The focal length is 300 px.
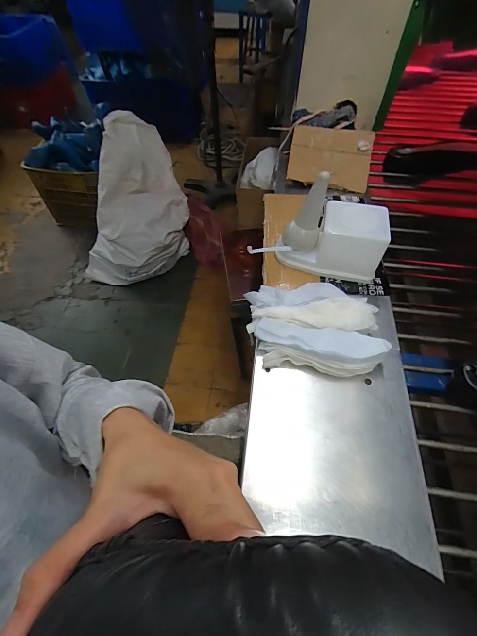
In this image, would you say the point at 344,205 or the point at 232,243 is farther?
the point at 232,243

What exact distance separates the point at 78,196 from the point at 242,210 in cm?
95.4

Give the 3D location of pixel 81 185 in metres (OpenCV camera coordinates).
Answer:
(-0.859, -0.723, 1.629)

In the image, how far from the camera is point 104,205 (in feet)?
4.593

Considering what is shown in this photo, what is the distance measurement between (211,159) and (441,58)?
4.791ft

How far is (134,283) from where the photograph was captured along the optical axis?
1594mm

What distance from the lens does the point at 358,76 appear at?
31.97 inches

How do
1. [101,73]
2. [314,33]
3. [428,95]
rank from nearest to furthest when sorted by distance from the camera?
[314,33], [428,95], [101,73]

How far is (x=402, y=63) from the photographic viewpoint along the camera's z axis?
0.797 meters

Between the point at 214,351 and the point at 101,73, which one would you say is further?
the point at 101,73

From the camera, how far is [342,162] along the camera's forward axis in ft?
2.526

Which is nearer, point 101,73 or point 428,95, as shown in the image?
point 428,95

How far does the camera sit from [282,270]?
0.611 metres

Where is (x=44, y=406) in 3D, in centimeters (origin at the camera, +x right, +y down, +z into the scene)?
(-18.0, 8.2, 27.7)

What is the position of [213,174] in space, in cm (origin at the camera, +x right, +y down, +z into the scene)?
(-18.7, -109.5, 227.4)

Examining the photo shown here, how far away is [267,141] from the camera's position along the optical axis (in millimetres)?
1567

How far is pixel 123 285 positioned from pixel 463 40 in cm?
154.8

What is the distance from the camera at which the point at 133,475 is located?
6.95 inches

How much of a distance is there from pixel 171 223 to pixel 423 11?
110.1 cm

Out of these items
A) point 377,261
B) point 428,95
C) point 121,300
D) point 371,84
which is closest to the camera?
point 377,261

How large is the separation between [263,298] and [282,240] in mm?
138

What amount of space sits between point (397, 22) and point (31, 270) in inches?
77.33

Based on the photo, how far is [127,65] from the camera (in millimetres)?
1986
